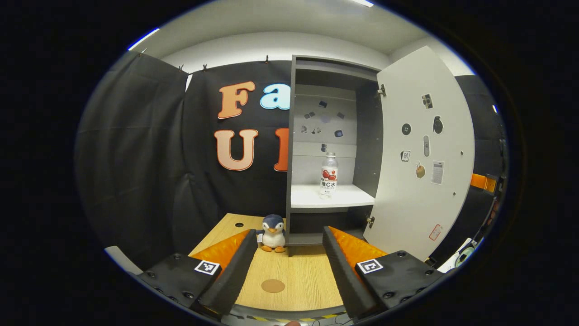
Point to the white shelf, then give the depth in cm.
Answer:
(312, 199), 55.6 cm

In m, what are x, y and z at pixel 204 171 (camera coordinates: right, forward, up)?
(-0.646, 0.989, -0.062)

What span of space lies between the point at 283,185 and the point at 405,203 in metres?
0.77

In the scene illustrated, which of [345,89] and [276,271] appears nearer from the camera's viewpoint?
[276,271]

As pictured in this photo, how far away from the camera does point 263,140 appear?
956 mm

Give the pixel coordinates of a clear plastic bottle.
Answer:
(329, 174)

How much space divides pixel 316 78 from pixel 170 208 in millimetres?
1288

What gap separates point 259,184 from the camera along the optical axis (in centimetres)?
99.3

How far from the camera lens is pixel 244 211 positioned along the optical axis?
1033 millimetres

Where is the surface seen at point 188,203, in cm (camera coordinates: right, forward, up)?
(-76.2, 88.6, -33.8)

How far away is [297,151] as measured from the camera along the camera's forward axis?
2.553 feet

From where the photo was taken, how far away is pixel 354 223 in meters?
0.65

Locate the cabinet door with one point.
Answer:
[423, 154]

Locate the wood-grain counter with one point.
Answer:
(307,276)

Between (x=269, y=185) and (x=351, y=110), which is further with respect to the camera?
(x=269, y=185)

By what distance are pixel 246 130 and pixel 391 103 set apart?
0.88m

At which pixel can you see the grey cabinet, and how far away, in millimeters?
(332, 77), 529 millimeters

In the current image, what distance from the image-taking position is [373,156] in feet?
1.89

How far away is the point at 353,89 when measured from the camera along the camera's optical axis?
683 millimetres

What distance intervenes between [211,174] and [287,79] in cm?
102.2

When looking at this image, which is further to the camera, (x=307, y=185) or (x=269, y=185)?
(x=269, y=185)

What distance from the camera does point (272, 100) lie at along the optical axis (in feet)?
3.11

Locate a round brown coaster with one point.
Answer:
(273, 285)
